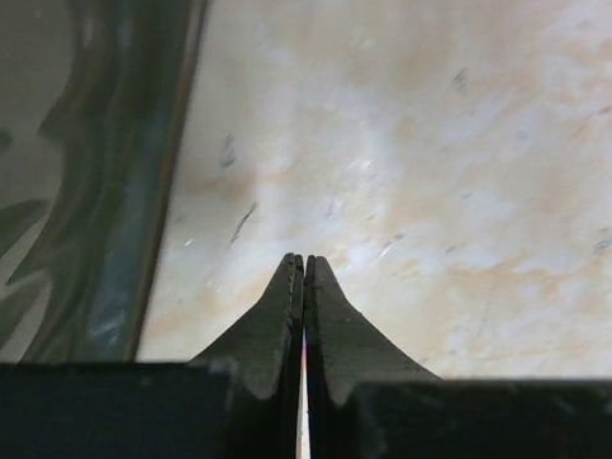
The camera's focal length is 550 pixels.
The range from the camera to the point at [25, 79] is 5.8 in.
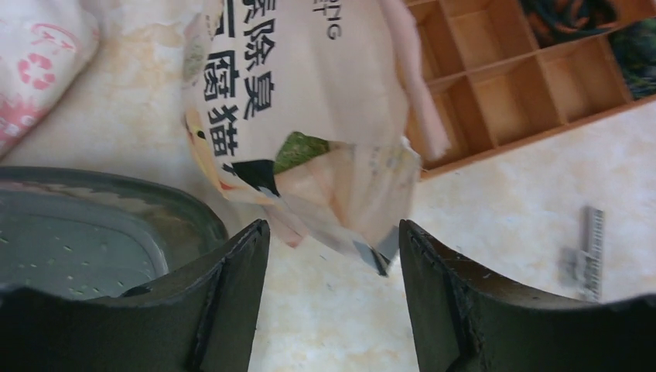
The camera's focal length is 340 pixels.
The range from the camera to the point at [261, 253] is 5.3 in.
